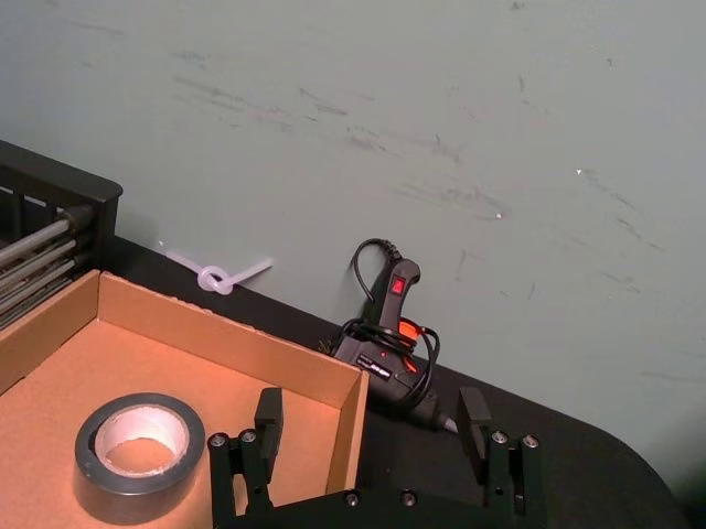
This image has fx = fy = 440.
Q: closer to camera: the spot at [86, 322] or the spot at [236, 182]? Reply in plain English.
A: Looking at the spot at [86, 322] and the spot at [236, 182], what sits nearer the lens is the spot at [86, 322].
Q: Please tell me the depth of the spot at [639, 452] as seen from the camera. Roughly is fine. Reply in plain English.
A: The range from the camera to the spot at [639, 452] is 405 mm.
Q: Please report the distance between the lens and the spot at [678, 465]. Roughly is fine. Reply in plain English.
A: Seen from the camera, the spot at [678, 465] lies at a depth of 407 mm.
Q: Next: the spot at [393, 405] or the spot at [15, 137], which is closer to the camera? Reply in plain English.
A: When the spot at [393, 405] and the spot at [15, 137] are compared by distance to the camera, the closer is the spot at [393, 405].
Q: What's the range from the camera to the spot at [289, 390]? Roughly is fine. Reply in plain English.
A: From where the picture was taken, the spot at [289, 390] is about 314 mm away.
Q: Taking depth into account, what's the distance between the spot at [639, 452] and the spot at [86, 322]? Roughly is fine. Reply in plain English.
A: The vector from the spot at [639, 452] to the spot at [86, 322] has a length of 485 mm.
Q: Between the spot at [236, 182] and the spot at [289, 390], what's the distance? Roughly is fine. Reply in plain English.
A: The 3D distance between the spot at [236, 182] and the spot at [289, 390] comes to 175 mm.
